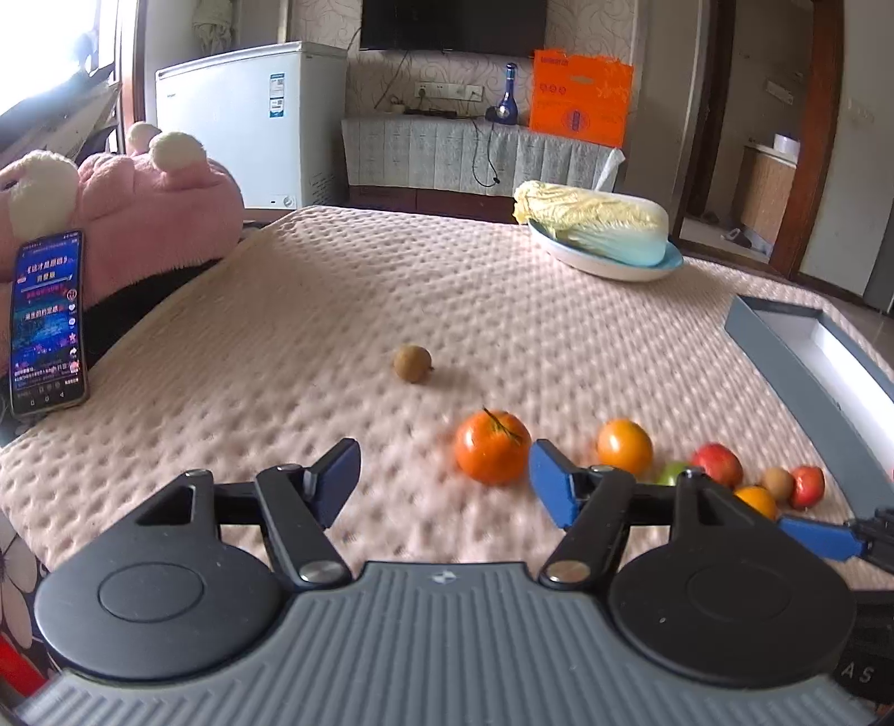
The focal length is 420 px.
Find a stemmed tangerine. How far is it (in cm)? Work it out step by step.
Location: (491, 453)
Edges: (485, 484), (497, 411)
Size in pixels = sqrt((497 - 485)**2 + (484 - 411)**2) = 74 px
Actual size ~ 3.9 cm
Depth = focal length * actual size / size in pixels = 420 * 3.9 / 74 = 22.1 cm
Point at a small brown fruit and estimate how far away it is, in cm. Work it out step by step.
Location: (413, 363)
Edges: (393, 363), (432, 363)
Size in pixels = 432 - 393 = 39 px
Actual size ~ 2.6 cm
Depth = focal length * actual size / size in pixels = 420 * 2.6 / 39 = 28.0 cm
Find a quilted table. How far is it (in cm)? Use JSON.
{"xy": [335, 313], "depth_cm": 34.2}
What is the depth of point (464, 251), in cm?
47.5
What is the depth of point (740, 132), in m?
2.51
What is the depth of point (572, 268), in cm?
46.1
